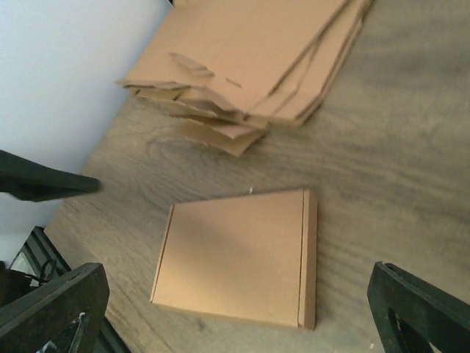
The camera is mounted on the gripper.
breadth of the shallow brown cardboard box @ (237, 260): 13.3cm
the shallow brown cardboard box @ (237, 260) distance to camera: 31.2cm
